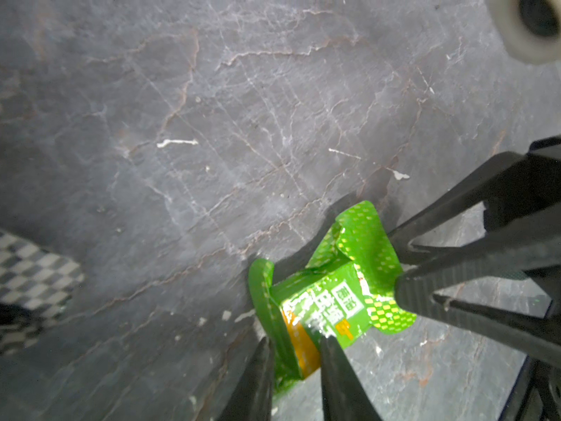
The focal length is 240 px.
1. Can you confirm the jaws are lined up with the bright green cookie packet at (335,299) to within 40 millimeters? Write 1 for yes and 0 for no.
1
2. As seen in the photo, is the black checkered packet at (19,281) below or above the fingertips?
above
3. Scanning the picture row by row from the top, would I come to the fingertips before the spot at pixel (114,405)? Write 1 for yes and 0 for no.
1
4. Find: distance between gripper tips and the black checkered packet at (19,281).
86 millimeters
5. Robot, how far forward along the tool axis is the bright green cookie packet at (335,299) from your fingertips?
12 millimeters
